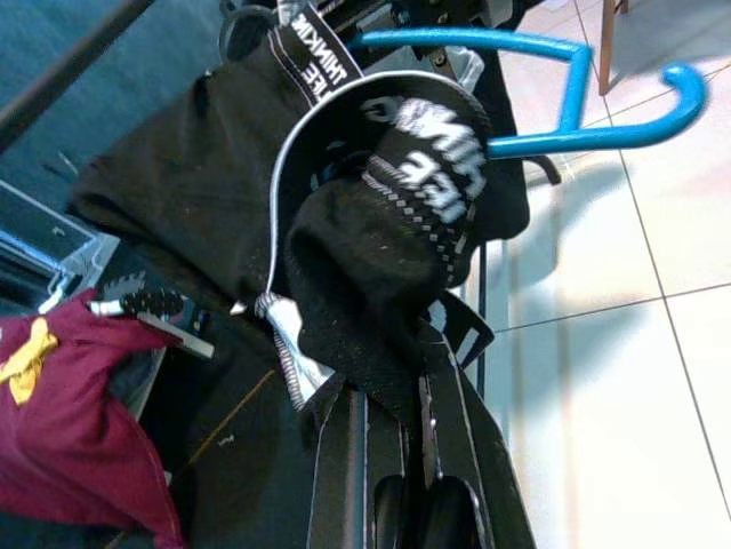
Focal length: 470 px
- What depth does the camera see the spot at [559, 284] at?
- 103.3 cm.
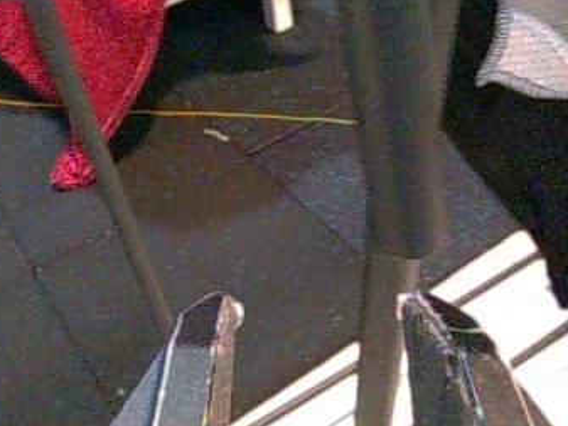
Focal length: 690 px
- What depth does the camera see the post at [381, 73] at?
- 15.6 cm.
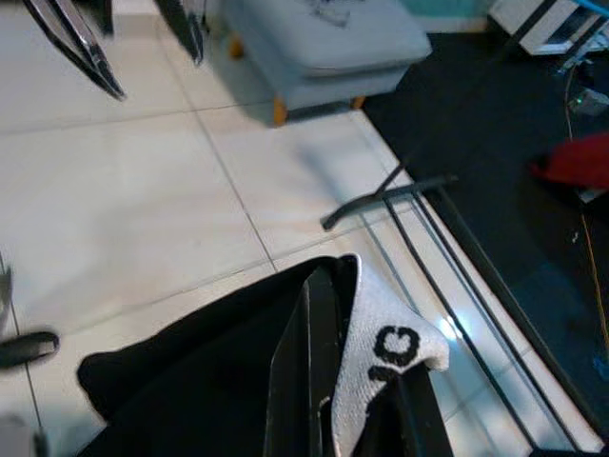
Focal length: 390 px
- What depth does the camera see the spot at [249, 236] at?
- 101.9 cm.
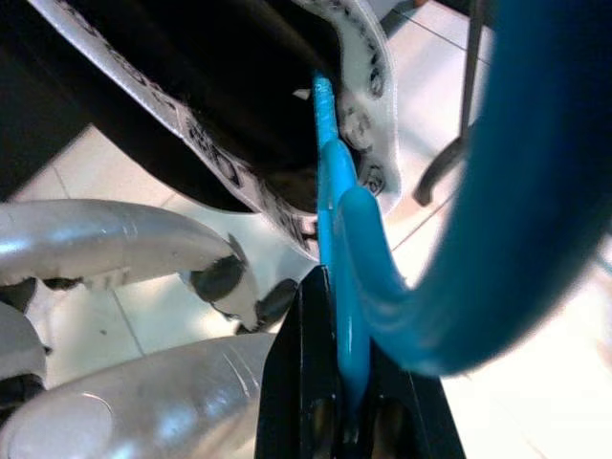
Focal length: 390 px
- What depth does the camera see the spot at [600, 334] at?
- 66.7 cm.
